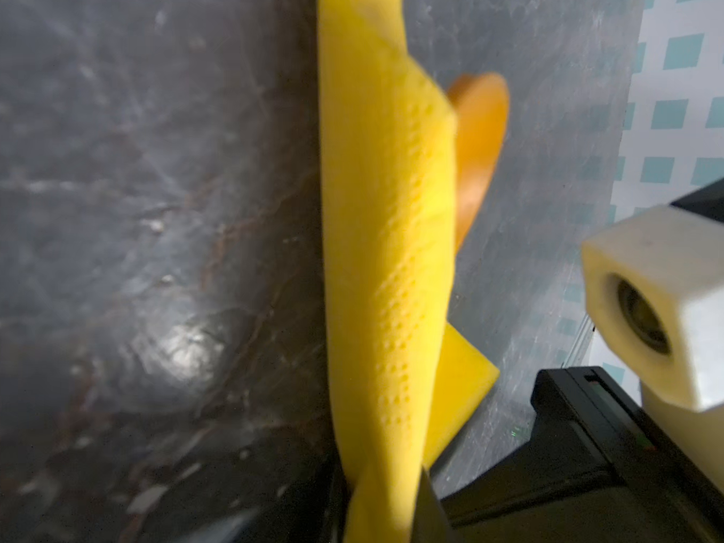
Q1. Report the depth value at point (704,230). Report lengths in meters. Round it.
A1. The camera is separated from point (704,230) by 0.07 m.

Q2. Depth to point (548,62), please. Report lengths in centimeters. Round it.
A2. The z-distance from the camera to point (548,62) is 17 cm.

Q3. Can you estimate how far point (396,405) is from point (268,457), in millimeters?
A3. distance from point (268,457) to point (396,405) is roughly 32 mm

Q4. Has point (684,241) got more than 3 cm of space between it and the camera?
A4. Yes

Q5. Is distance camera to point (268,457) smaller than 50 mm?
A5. No

